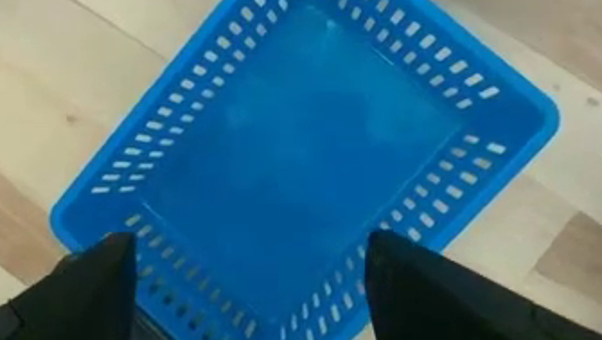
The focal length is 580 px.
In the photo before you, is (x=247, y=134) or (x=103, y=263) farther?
(x=247, y=134)

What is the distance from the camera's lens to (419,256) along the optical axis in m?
0.095

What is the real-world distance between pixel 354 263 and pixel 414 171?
4.8cm

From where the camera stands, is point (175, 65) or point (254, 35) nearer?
point (175, 65)

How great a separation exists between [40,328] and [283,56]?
0.212m

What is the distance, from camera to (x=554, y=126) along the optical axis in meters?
0.207

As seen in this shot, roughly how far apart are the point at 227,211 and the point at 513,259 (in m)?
0.125

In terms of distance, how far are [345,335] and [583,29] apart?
0.159 meters

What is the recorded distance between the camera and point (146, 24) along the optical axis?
0.265m

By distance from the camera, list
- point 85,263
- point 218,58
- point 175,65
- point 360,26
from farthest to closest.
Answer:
point 360,26 > point 218,58 > point 175,65 > point 85,263

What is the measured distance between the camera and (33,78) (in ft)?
0.881

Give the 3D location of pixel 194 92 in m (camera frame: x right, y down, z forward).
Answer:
(-0.044, -0.032, 0.237)

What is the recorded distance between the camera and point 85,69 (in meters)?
0.267

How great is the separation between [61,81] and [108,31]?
0.034 m

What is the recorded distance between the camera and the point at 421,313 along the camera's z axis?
0.088 m

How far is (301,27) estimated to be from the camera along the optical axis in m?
0.261

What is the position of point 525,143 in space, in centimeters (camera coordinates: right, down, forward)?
(7.4, -0.9, 21.0)

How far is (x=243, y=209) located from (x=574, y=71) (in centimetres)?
15.0

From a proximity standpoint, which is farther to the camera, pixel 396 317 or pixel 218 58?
pixel 218 58

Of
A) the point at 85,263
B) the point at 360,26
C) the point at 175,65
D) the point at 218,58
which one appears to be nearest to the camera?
the point at 85,263

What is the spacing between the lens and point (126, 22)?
265mm

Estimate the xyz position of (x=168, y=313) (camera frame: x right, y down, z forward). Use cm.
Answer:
(-5.3, 5.7, 22.6)

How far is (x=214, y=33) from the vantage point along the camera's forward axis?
0.675 feet
